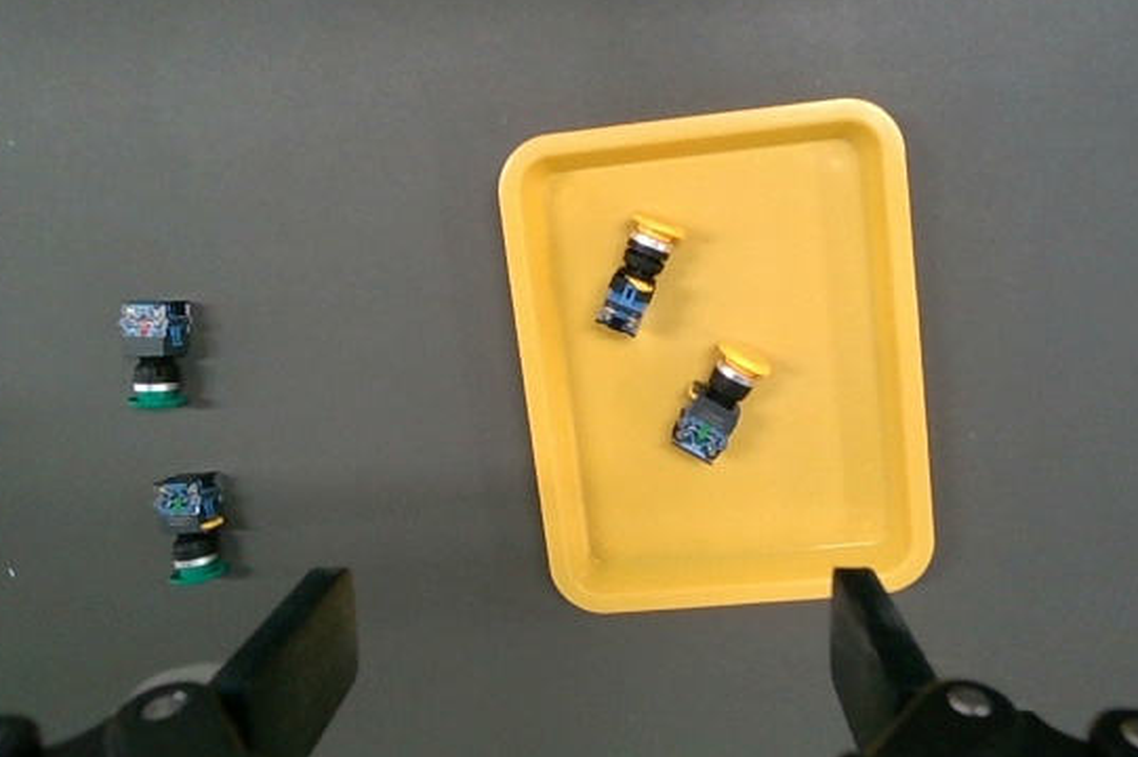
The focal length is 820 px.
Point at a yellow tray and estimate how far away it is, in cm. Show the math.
Position in the image: (789, 266)
Opposite edges: (695, 118), (750, 601)
Span in the image = sqrt((750 - 695)**2 + (601 - 118)**2) = 486 px
True span ~ 33.4 cm
Distance = focal length * true span / span in the image = 820 * 33.4 / 486 = 56.4 cm
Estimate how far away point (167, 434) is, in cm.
62.1
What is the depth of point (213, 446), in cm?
61.9
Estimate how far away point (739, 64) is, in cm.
54.7
